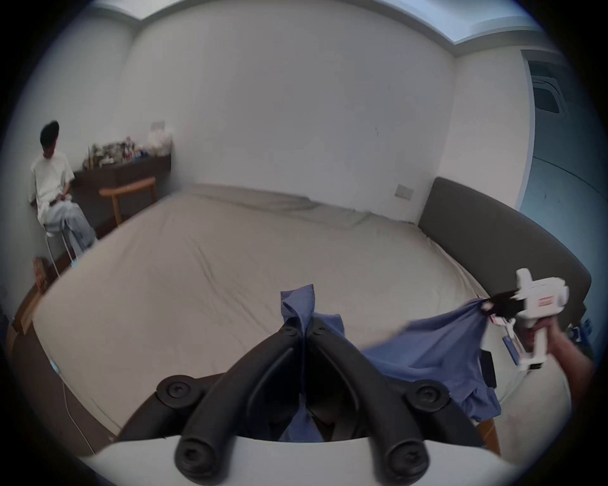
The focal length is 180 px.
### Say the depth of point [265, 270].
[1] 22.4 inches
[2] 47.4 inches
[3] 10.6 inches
[1] 22.4 inches

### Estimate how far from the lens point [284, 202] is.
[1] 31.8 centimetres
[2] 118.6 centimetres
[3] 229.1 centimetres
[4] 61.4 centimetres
[2] 118.6 centimetres

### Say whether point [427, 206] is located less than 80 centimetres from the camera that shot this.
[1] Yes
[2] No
[2] No

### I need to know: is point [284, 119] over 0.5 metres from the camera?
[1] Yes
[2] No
[1] Yes

